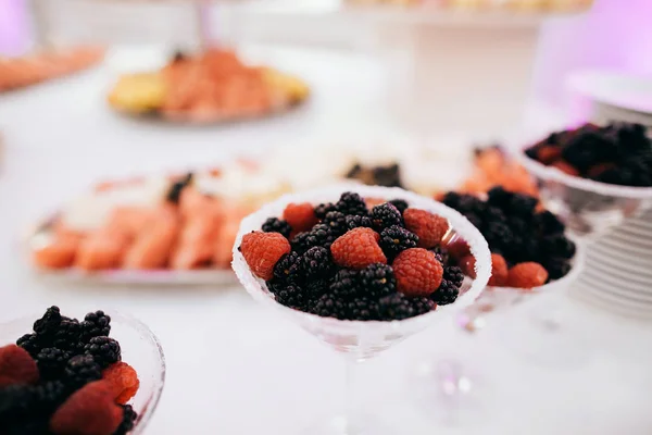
- Distance of the fruit platter at (208, 89) from the lens?
- The camera sees the fruit platter at (208, 89) at a depth of 80.8 cm.
- Distance of the raspberry at (358, 249) from the lens?
- The camera sees the raspberry at (358, 249) at a depth of 29.9 cm.
- Distance of the blackberry at (403, 307) from the lens?
- The camera sees the blackberry at (403, 307) at a depth of 28.2 cm.
- what length is the blackberry at (403, 307)
- Judging from the image, the blackberry at (403, 307) is about 2.2 cm long.
- Let me know the length of the fruit platter at (208, 89).
- End to end, the fruit platter at (208, 89) spans about 23.3 cm.
